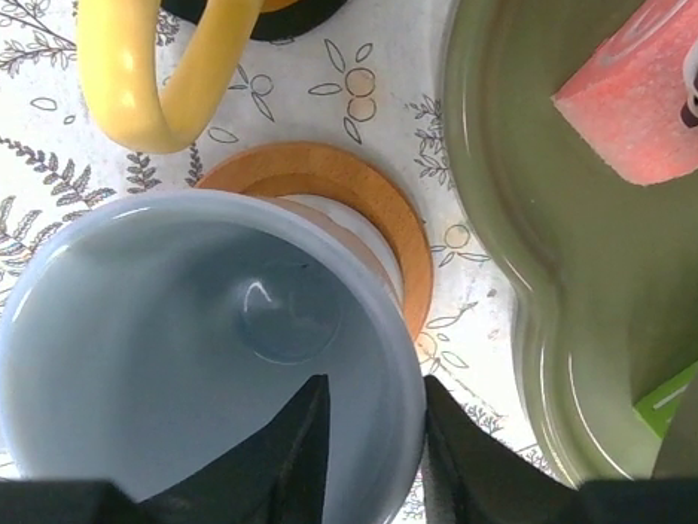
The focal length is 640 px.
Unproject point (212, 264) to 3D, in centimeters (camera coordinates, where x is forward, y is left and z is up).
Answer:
(17.5, 3.7, -0.1)

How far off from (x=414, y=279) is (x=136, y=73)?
12.1 cm

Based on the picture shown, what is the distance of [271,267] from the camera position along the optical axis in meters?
0.198

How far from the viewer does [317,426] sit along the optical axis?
11.5cm

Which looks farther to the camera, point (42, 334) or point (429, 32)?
point (429, 32)

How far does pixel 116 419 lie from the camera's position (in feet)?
0.493

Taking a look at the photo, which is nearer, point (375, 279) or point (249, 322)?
point (375, 279)

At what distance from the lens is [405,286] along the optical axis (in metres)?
0.215

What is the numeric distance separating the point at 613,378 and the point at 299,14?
158 millimetres

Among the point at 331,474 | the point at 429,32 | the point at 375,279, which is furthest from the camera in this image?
the point at 429,32

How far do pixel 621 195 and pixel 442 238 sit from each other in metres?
0.059

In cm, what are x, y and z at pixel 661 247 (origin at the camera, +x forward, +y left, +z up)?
(20.5, -10.3, 0.5)

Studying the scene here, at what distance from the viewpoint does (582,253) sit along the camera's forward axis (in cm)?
20.7

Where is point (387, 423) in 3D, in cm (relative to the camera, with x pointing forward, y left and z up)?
(12.9, -0.8, -3.3)

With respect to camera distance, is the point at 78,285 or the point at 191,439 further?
the point at 191,439

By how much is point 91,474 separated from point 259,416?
0.055 meters

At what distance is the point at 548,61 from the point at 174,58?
117mm

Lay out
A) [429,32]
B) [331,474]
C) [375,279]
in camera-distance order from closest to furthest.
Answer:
[375,279]
[331,474]
[429,32]

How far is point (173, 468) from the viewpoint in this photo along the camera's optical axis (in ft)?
0.516

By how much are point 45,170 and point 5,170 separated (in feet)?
0.047

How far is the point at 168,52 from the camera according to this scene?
0.211 meters

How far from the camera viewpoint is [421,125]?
0.681 ft

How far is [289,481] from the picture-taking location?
0.083 metres
